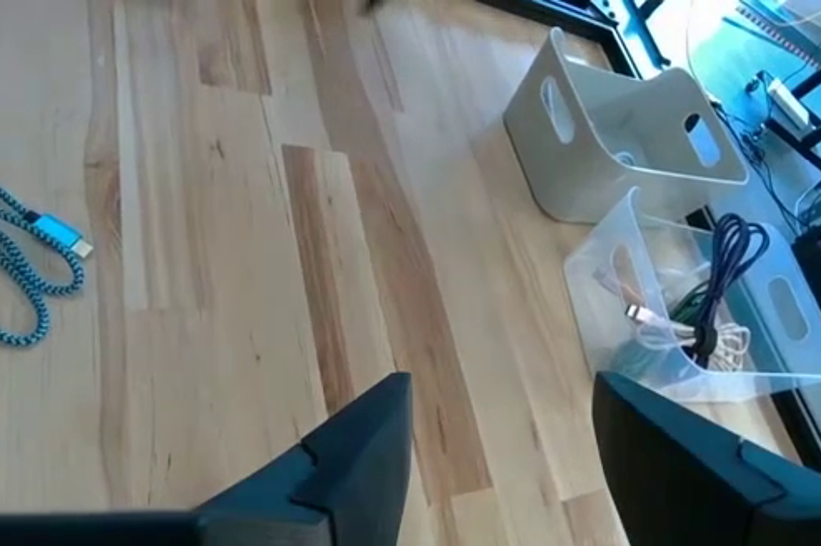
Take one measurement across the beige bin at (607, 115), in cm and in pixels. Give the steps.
Physical size ≈ 20.7 cm
Edges: (508, 107), (742, 185)
Size in the image = sqrt((742 - 508)^2 + (185 - 107)^2) = 247 px
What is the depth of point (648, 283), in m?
0.339
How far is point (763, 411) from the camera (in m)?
0.471
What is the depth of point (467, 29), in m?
0.509
